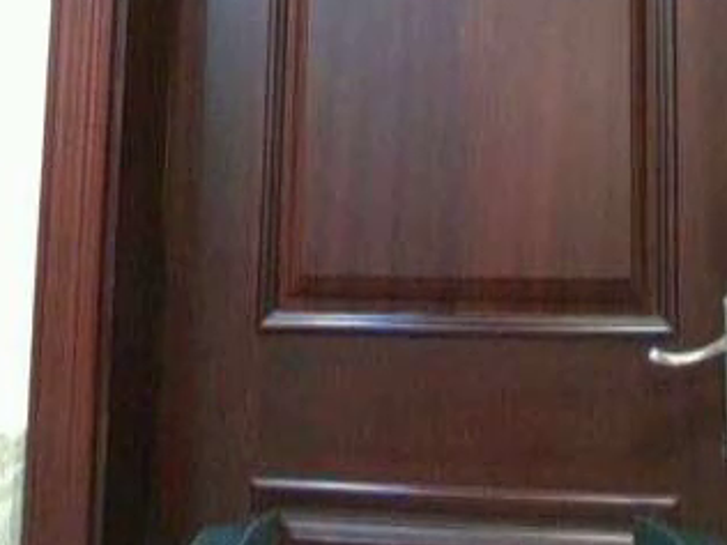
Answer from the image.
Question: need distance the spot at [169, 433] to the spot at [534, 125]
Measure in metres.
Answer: Measured point to point, the spot at [169, 433] and the spot at [534, 125] are 0.476 meters apart.

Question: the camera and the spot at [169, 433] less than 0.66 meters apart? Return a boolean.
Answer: false

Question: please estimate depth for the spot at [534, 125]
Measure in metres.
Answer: From the lens, the spot at [534, 125] is about 0.798 meters away.

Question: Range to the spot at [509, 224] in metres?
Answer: The distance between the lens and the spot at [509, 224] is 0.793 meters.

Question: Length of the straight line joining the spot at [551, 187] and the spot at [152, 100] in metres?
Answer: The vector from the spot at [551, 187] to the spot at [152, 100] has a length of 0.442 meters.

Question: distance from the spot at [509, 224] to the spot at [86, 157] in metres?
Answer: Measured in 3D, the distance from the spot at [509, 224] to the spot at [86, 157] is 0.437 meters.

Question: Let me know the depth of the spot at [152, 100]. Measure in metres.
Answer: The depth of the spot at [152, 100] is 0.844 meters.

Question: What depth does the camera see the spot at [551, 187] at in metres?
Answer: The camera sees the spot at [551, 187] at a depth of 0.788 meters.

